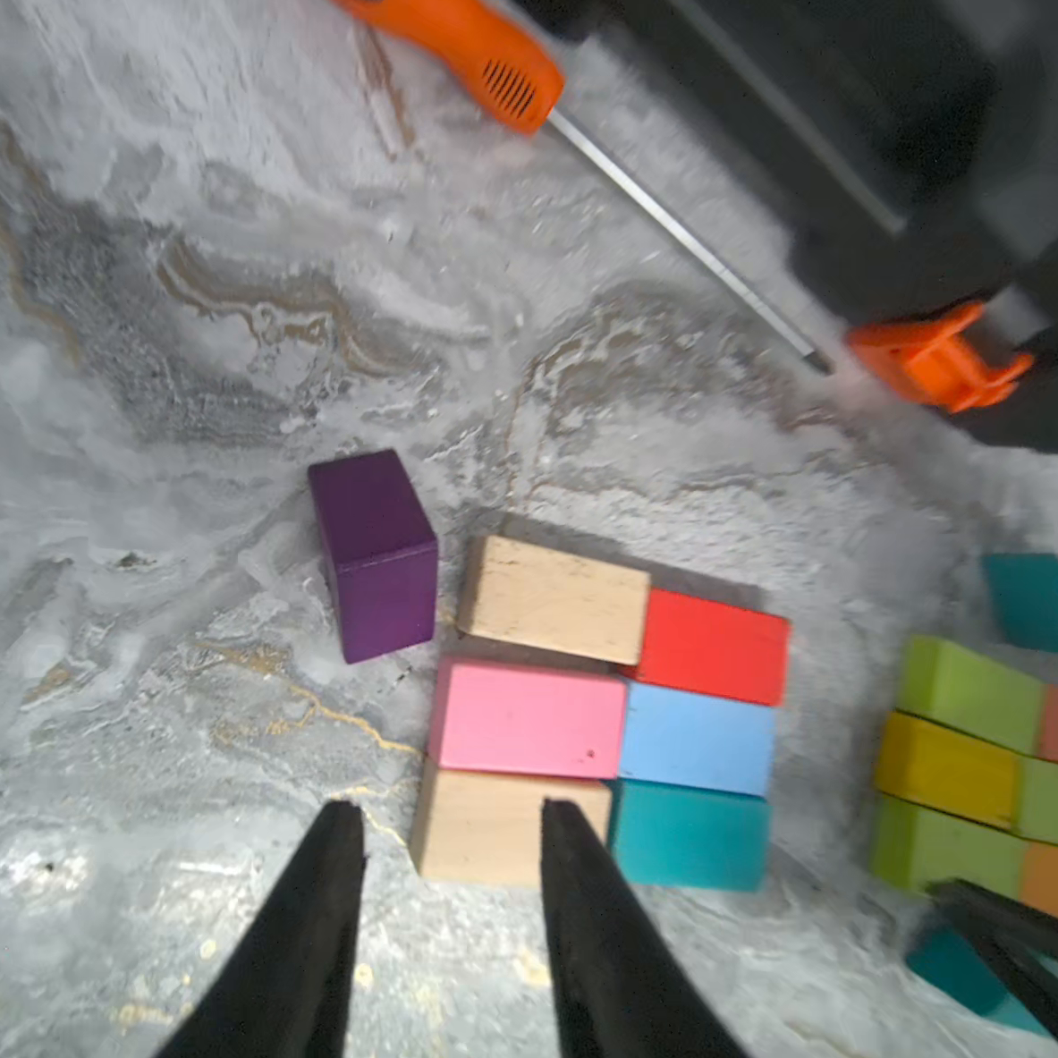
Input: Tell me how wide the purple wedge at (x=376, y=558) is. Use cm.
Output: 3.0 centimeters
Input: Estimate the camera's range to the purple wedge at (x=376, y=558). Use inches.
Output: 6.2 inches
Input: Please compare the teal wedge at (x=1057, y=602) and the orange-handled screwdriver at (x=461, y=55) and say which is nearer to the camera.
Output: The orange-handled screwdriver
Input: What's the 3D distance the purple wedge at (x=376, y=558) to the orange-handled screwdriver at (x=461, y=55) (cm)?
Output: 15.3 centimeters
